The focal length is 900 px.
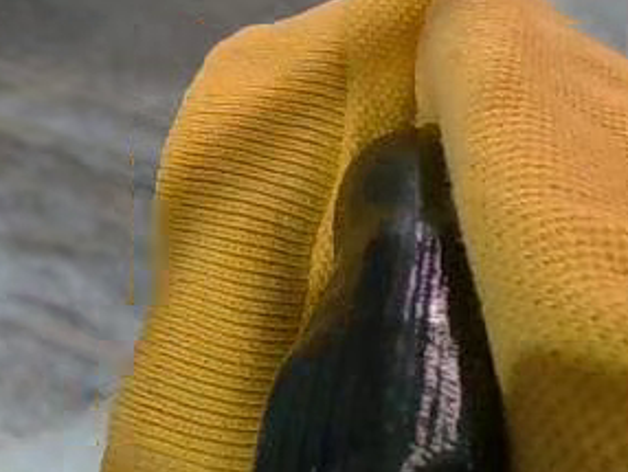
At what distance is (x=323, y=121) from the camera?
10.6 cm

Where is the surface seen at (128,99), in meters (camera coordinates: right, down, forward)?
(-0.164, -0.122, 0.818)

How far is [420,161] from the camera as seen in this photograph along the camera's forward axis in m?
0.077

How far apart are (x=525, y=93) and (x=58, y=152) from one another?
771 millimetres

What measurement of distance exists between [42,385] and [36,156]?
195 millimetres

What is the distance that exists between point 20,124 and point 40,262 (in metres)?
0.132

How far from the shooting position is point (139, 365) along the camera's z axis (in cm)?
10.6

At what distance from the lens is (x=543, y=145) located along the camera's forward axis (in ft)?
0.221

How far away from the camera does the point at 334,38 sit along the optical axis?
0.109 m

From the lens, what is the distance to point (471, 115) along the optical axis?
7.3 centimetres

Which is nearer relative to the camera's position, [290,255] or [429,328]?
[429,328]

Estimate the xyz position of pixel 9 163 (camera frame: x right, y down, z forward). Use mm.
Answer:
(-258, -64, 805)

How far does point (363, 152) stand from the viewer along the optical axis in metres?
0.088

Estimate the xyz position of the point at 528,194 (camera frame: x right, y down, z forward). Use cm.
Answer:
(1.5, -0.3, 6.2)

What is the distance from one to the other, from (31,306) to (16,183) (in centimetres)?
10.9

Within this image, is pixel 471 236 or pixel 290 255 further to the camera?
pixel 290 255

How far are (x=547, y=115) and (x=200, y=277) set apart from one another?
4.8 cm

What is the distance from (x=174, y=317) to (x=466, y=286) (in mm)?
49

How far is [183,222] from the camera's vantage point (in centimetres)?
11.1

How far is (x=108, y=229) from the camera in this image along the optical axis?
778 mm
